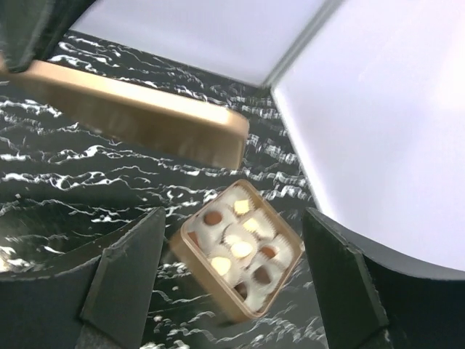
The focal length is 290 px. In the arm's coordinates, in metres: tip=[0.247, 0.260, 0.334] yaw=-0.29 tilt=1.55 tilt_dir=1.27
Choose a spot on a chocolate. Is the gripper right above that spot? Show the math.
Chocolate: pixel (213, 217)
Going straight down, the gripper lands at: (101, 327)
Offset right in the picture ≈ 0.137 m
Offset up in the picture ≈ 0.190 m
Picture right, in the arm's axes = (cos(yaw), sin(yaw)) = (cos(-0.29), sin(-0.29)) = (0.958, -0.286)
Picture up, in the arm's axes = (-sin(yaw), cos(yaw)) = (0.286, 0.958)
Move = offset right × picture right + offset up × picture up = 0.137 × (0.958, -0.286) + 0.190 × (0.286, 0.958) = (0.186, 0.143) m
Goal = tip + move = (0.247, 0.260) + (0.186, 0.143) = (0.433, 0.403) m
Distance to move = √(0.186² + 0.143²) = 0.235 m
Lined up (within 0.02 m)? 0.235 ≥ 0.02, so no
